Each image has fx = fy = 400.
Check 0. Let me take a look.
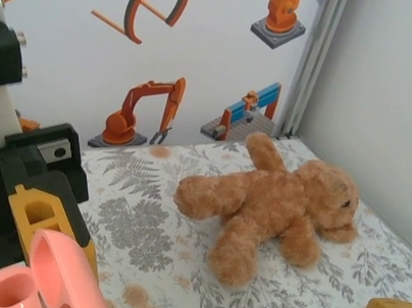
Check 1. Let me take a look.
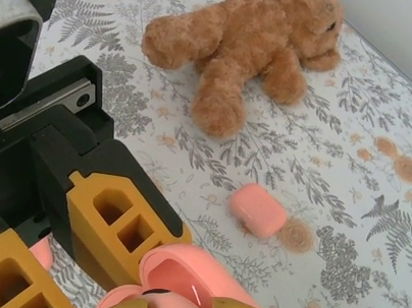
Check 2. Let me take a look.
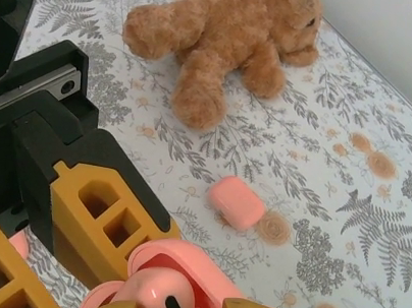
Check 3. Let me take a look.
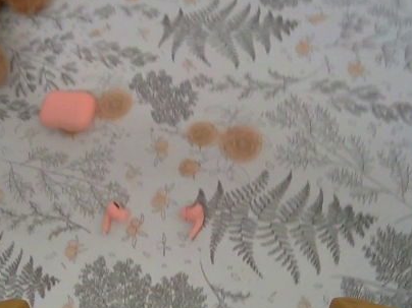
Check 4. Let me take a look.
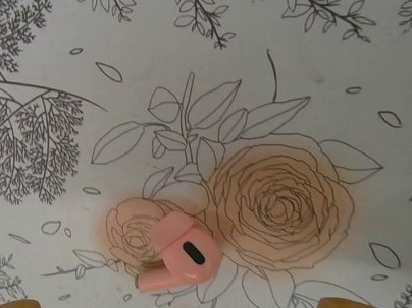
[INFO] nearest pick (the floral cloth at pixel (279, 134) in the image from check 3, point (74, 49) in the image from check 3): the floral cloth at pixel (279, 134) in the image from check 3
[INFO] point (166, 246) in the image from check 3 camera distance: 0.361 m
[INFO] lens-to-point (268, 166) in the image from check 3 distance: 0.386 m
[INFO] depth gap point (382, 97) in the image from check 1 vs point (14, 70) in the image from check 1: 0.505 m
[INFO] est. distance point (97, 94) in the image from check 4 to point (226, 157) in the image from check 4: 0.041 m
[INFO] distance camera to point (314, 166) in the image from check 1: 0.504 m
